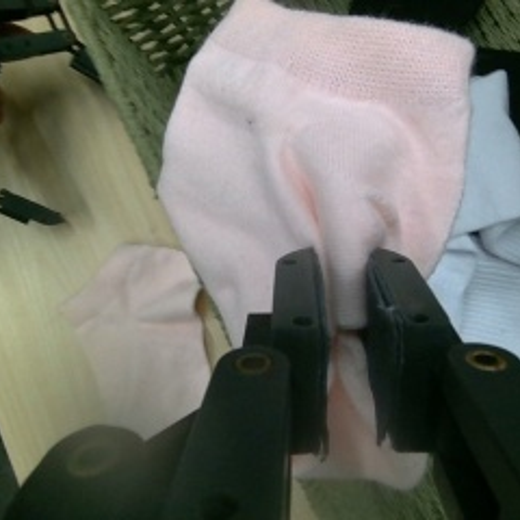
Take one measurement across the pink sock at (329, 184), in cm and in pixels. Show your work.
True span ≈ 8.3 cm
Edge pixels: (164, 158), (455, 205)
Span in the image = √((455 − 164)² + (205 − 158)²) = 295 px
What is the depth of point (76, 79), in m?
0.33
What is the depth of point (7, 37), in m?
0.27
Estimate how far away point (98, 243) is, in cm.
31.1
